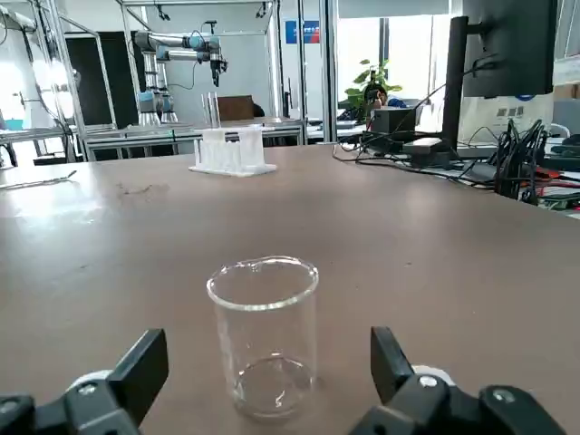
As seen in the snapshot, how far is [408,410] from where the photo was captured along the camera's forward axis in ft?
0.294

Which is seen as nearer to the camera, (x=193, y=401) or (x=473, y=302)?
(x=193, y=401)

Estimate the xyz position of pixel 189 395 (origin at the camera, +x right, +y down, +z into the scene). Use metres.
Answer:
(-0.048, 0.084, 0.165)

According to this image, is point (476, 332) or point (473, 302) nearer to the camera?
point (476, 332)

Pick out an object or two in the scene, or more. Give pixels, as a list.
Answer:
- upright beaker (264,335)

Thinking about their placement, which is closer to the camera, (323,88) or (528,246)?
(528,246)

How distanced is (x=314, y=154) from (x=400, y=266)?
31.62 inches

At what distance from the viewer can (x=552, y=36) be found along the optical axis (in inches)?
24.15

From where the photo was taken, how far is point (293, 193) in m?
0.575

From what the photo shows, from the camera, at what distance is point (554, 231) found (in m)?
0.343

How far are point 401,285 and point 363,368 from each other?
0.095m

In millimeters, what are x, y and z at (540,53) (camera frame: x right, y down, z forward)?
(459, -304, 642)

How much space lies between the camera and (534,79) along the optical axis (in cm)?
66.7

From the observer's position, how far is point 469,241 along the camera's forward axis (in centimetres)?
33.2

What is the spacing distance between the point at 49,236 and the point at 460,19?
37.91 inches

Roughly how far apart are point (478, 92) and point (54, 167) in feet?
4.033

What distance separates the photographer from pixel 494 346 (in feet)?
0.612

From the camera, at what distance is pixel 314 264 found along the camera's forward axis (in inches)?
11.87
